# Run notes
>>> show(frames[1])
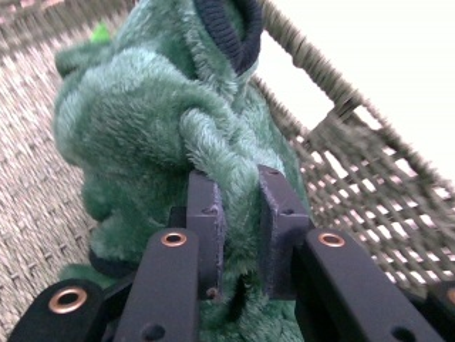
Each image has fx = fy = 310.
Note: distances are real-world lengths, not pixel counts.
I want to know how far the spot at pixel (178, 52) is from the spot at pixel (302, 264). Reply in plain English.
In the real scene, the spot at pixel (178, 52) and the spot at pixel (302, 264) are separated by 83 mm, point to point.
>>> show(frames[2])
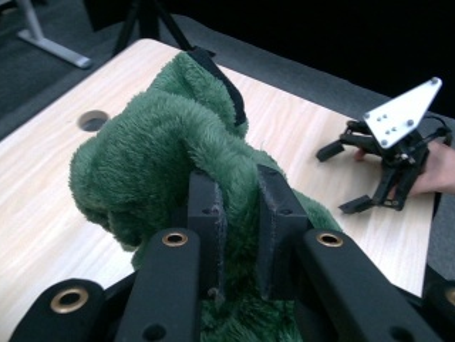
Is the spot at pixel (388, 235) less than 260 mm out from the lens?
No.
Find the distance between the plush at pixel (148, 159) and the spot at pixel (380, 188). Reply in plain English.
The 3D distance between the plush at pixel (148, 159) and the spot at pixel (380, 188) comes to 376 mm.
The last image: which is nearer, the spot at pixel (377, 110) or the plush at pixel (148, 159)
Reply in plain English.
From the camera's viewpoint, the closer of the spot at pixel (377, 110) and the plush at pixel (148, 159) is the plush at pixel (148, 159).
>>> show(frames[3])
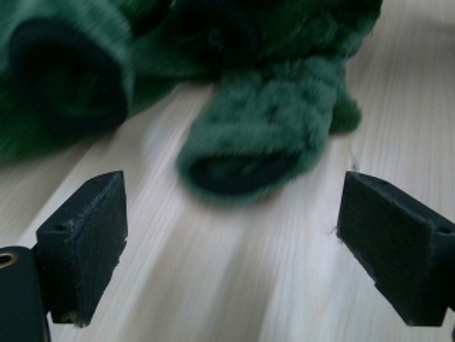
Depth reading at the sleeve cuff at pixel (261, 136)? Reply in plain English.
The z-distance from the camera to the sleeve cuff at pixel (261, 136) is 133 mm.
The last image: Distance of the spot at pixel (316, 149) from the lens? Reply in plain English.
The spot at pixel (316, 149) sits 134 mm from the camera.
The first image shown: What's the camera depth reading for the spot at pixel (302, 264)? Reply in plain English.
From where the picture was taken, the spot at pixel (302, 264) is about 75 mm away.
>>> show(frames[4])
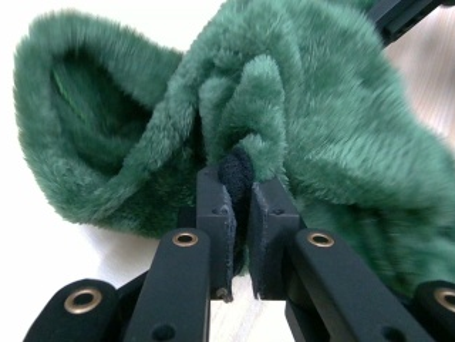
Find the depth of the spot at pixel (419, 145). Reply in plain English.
Relative to the camera, the spot at pixel (419, 145) sits at a depth of 126 mm.
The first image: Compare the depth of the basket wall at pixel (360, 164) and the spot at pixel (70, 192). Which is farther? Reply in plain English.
Comparing the basket wall at pixel (360, 164) with the spot at pixel (70, 192), the object at greater depth is the spot at pixel (70, 192).
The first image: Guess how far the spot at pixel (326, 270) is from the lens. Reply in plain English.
From the lens, the spot at pixel (326, 270) is about 63 mm away.
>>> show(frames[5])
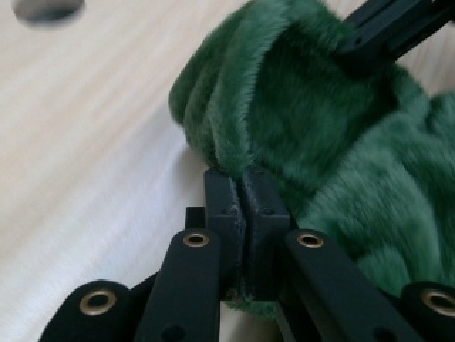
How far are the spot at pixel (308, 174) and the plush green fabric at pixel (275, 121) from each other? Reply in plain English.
The direct distance between the spot at pixel (308, 174) and the plush green fabric at pixel (275, 121) works out to 27 mm.
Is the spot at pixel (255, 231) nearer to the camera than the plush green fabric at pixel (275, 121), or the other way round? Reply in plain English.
Of the plush green fabric at pixel (275, 121) and the spot at pixel (255, 231), the camera is closer to the spot at pixel (255, 231).
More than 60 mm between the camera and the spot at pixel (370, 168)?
Yes.
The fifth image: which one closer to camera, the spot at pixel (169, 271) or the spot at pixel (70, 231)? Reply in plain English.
Out of the spot at pixel (169, 271) and the spot at pixel (70, 231), closest to the camera is the spot at pixel (169, 271).
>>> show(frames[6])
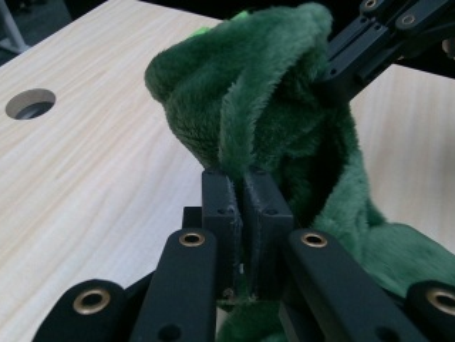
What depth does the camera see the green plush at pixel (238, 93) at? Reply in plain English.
Measured from the camera, the green plush at pixel (238, 93) is 93 mm away.
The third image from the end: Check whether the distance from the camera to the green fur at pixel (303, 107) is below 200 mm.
Yes.
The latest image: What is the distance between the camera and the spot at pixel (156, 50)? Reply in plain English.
The spot at pixel (156, 50) is at a depth of 374 mm.
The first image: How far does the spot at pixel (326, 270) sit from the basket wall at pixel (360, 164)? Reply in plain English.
Measured in 3D, the distance from the basket wall at pixel (360, 164) to the spot at pixel (326, 270) is 112 mm.
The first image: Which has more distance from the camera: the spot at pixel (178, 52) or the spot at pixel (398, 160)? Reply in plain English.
Between the spot at pixel (398, 160) and the spot at pixel (178, 52), the more distant from the lens is the spot at pixel (398, 160).
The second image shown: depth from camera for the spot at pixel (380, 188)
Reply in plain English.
The estimated depth of the spot at pixel (380, 188) from the camera is 406 mm.
